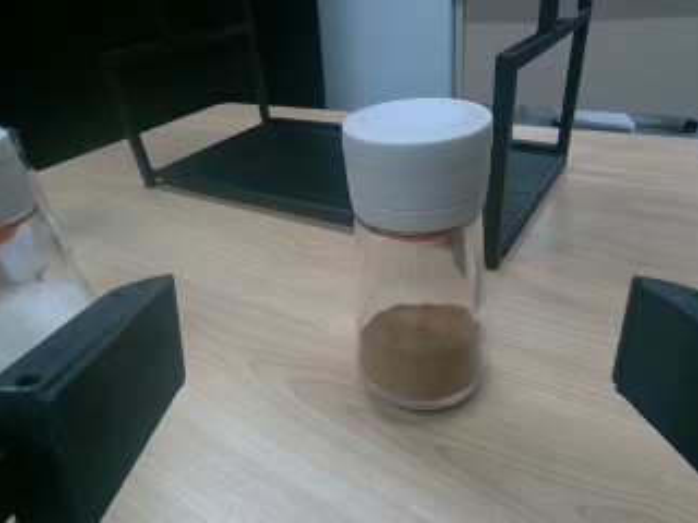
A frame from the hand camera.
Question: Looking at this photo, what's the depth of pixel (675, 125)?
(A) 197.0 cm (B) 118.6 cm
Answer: (A) 197.0 cm

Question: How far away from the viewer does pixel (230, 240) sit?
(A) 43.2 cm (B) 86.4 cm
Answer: (A) 43.2 cm

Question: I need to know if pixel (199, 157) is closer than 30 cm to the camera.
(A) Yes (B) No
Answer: (B) No

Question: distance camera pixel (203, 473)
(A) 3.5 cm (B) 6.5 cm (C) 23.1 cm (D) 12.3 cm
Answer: (C) 23.1 cm

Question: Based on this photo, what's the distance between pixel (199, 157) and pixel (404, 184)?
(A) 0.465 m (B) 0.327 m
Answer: (A) 0.465 m

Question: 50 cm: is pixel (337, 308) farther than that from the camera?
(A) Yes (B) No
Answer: (B) No

